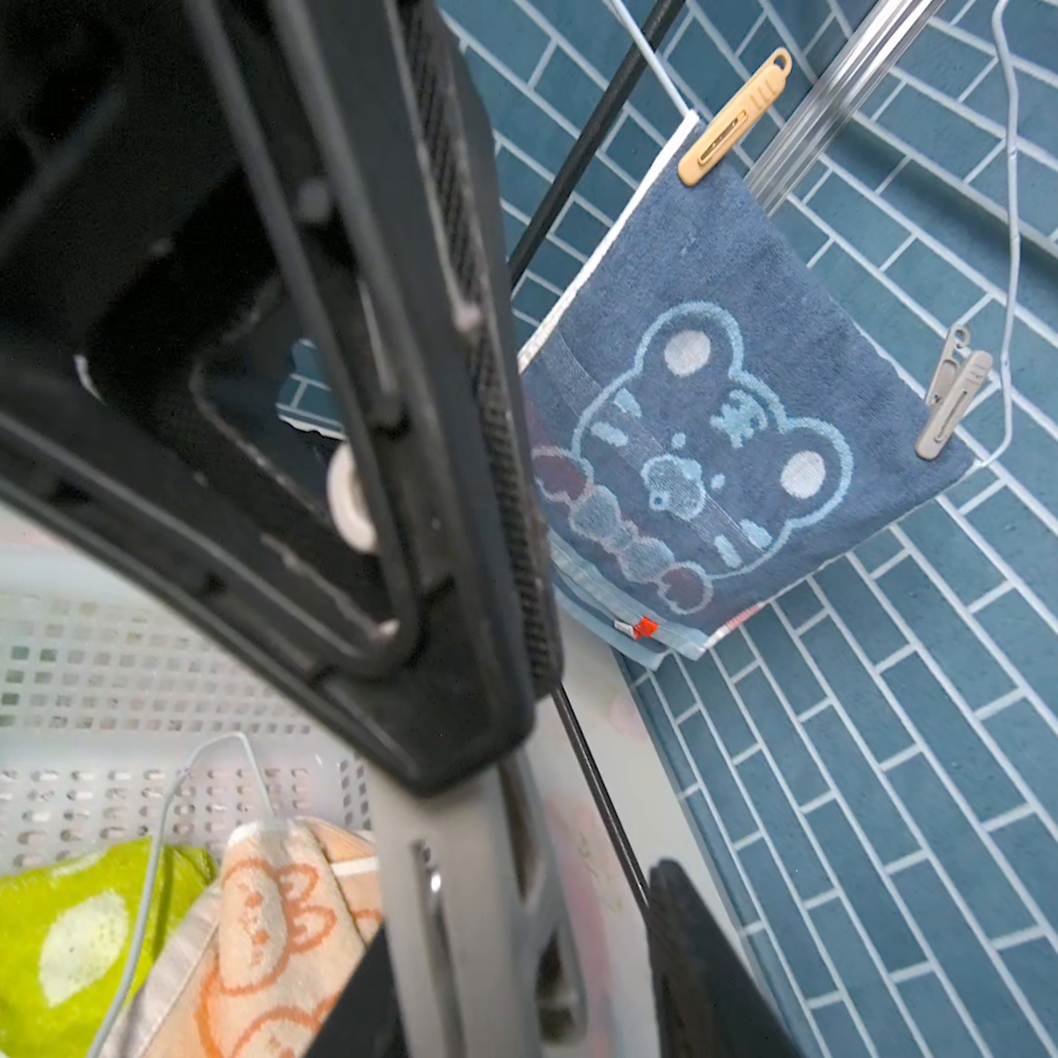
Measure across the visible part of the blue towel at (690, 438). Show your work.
Real size: about 22.3 cm
Endpoints: (569, 291), (804, 576)
Size in pixels = sqrt((804 - 569)^2 + (576 - 291)^2) = 369 px
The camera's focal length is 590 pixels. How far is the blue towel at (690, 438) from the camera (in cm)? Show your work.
Depth = focal length * real size / size in pixels = 590 * 22.3 / 369 = 35.7 cm
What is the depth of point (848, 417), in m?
0.346
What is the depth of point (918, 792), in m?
0.475
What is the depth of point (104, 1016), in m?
0.238
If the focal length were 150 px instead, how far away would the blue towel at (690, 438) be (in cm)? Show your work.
Depth = focal length * real size / size in pixels = 150 * 22.3 / 369 = 9.1 cm
